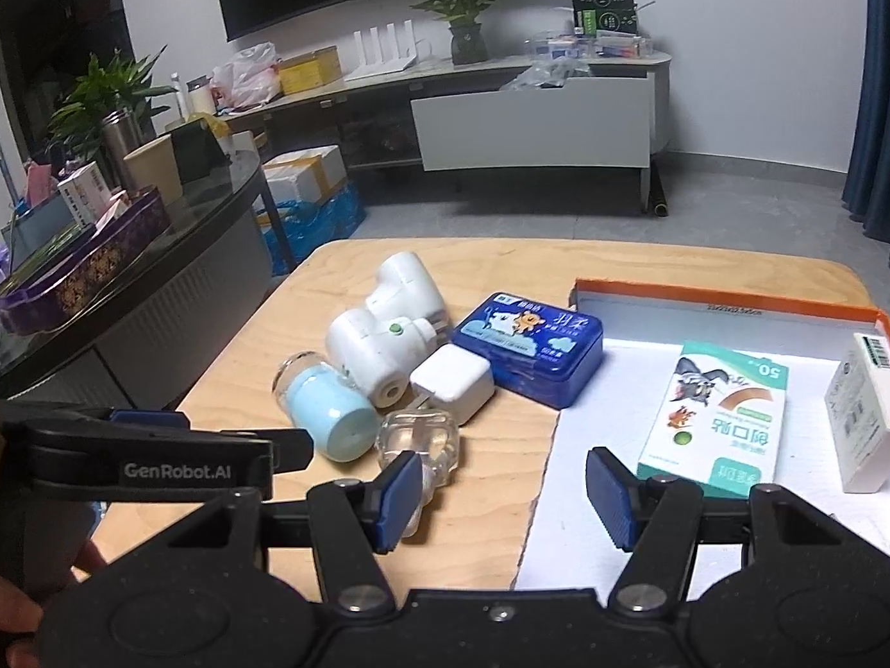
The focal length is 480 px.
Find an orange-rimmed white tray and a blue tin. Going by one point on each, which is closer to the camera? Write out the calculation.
Orange-rimmed white tray: pixel (635, 336), depth ≈ 32.2 cm
Blue tin: pixel (543, 350), depth ≈ 28.6 cm
Comparison: 28.6 < 32.2
Answer: blue tin
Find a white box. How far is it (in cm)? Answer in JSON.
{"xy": [874, 420], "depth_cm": 19.1}
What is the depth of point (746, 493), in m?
0.20
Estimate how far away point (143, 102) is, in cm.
67.0
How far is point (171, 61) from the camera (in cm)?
146.9
